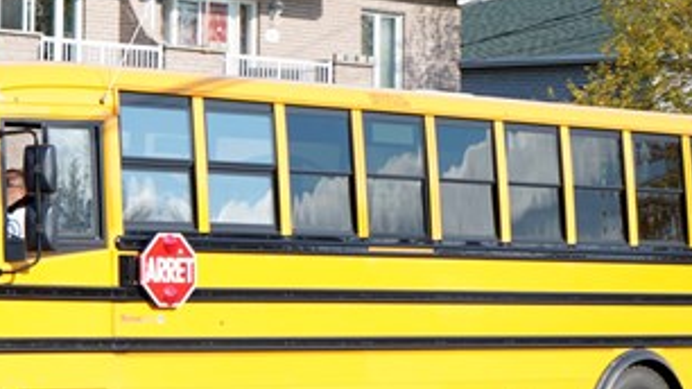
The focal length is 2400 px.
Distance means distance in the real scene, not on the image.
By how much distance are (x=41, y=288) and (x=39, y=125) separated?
974 mm

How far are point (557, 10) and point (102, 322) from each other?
40098mm

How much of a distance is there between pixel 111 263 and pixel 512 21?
40.3 m

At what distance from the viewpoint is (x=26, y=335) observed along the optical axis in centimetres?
1389

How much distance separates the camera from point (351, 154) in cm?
1603

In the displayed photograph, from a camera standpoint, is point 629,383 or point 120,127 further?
point 629,383

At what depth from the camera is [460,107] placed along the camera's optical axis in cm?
1692

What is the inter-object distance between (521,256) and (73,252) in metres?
4.12

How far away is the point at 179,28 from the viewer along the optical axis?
3916cm

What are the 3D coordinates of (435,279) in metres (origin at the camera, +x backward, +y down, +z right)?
(-16.51, 0.58, 0.61)

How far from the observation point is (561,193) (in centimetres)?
1767

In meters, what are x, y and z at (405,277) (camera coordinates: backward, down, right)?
(-16.30, 0.56, 0.40)

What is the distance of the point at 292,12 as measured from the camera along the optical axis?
1624 inches

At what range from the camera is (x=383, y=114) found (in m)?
16.3

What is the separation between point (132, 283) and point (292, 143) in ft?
5.54

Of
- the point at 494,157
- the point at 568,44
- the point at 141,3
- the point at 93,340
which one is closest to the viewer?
the point at 93,340

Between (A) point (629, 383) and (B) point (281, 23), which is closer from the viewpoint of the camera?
(A) point (629, 383)

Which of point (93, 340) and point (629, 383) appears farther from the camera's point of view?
point (629, 383)

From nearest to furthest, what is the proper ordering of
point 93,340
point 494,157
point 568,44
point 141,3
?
1. point 93,340
2. point 494,157
3. point 141,3
4. point 568,44

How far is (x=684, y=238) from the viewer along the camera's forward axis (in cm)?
1854

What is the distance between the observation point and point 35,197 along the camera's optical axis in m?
13.9

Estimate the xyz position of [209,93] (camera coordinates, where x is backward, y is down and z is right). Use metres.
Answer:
(-15.14, -0.63, -0.86)

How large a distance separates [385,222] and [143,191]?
2182 mm
